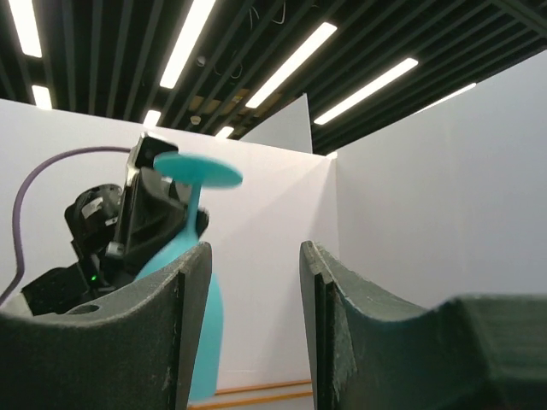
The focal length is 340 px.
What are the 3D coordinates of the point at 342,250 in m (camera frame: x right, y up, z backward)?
(0.211, -0.131, -1.040)

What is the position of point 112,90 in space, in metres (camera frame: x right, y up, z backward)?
(-1.329, 0.971, -2.740)

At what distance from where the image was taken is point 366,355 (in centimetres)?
6.0

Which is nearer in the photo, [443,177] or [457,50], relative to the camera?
[443,177]

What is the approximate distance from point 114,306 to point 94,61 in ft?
9.336

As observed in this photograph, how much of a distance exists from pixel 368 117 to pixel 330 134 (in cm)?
49.0

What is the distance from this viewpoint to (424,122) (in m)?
0.829

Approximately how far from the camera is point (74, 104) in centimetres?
298.9

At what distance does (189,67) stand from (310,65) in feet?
3.025

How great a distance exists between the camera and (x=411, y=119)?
2.830 feet

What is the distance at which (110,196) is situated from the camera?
39.7cm

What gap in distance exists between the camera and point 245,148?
0.973 m

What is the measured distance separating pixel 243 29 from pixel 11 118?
180.0 cm

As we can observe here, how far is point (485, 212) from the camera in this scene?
0.679m

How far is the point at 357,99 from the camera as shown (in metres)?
2.825

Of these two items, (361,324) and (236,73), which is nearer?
(361,324)

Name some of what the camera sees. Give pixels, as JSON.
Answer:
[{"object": "blue glass", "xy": [208, 346]}]

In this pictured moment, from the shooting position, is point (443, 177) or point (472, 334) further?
point (443, 177)
